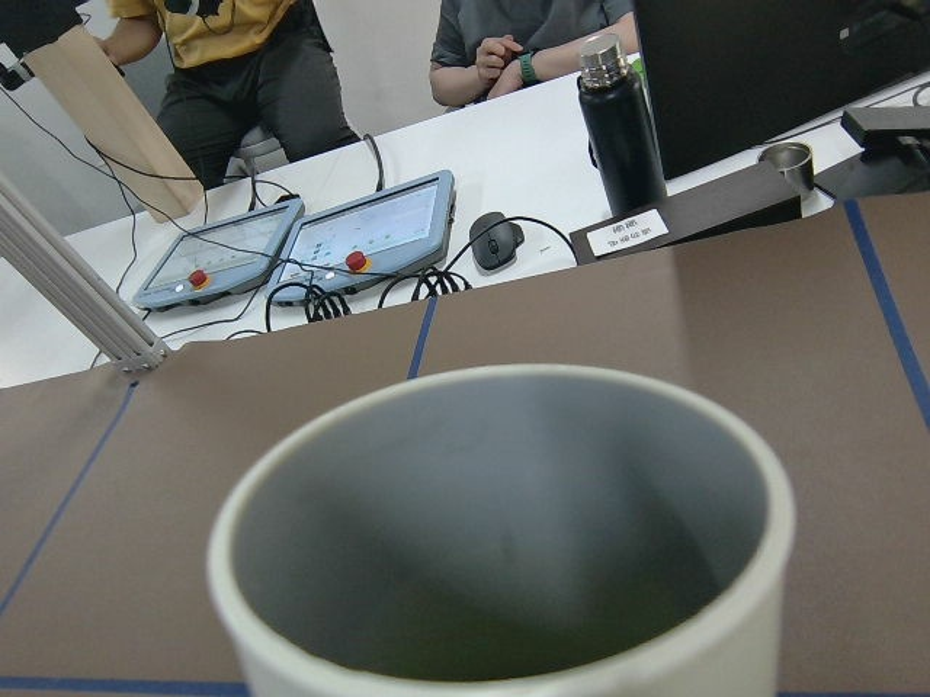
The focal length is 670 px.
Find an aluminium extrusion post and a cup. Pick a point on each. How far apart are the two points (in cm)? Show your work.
Aluminium extrusion post: at (34, 247), depth ≈ 71.7 cm
Cup: at (496, 530), depth ≈ 14.8 cm
Gap in the image plane ≈ 49.2 cm
Depth gap = 71.7 − 14.8 = 56.9 cm
Total distance = √(gap in the image plane² + depth gap²) = √(49.2² + 56.9²) = 75.2 cm
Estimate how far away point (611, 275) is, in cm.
63.8
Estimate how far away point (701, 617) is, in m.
0.081
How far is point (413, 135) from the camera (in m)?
1.306
